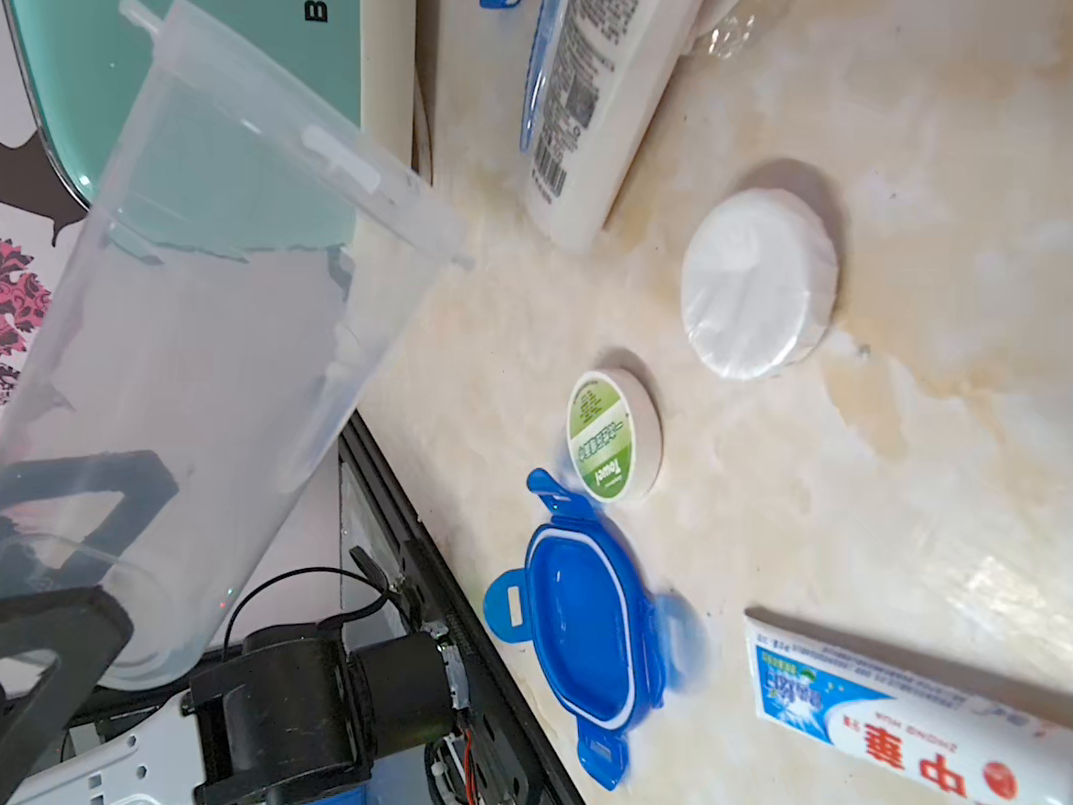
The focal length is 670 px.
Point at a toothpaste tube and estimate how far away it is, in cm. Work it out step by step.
Pixel: (964, 745)
Endpoints: (962, 799), (998, 703)
Apparent size = sqrt((998 - 962)**2 + (799 - 703)**2) = 103 px
Physical size ~ 2.0 cm
Depth = focal length * physical size / apparent size = 670 * 2.0 / 103 = 13.0 cm
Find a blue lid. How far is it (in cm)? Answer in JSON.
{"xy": [571, 604], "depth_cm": 30.1}
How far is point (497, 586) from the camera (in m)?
0.330
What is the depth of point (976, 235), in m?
0.134
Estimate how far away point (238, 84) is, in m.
0.129
